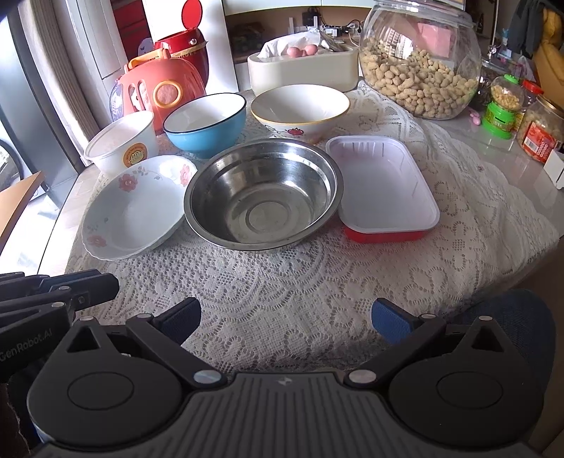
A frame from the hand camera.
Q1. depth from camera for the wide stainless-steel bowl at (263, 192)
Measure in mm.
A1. Approx. 340 millimeters.

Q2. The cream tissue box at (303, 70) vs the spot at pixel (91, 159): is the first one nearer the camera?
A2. No.

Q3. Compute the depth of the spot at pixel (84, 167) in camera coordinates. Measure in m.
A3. Approx. 1.240 meters.

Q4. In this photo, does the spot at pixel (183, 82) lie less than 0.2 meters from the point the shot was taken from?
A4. No.

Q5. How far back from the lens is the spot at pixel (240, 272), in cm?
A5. Approx. 27.3 centimeters.

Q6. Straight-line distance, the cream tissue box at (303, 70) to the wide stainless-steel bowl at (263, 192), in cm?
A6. Approx. 30.4 centimeters.

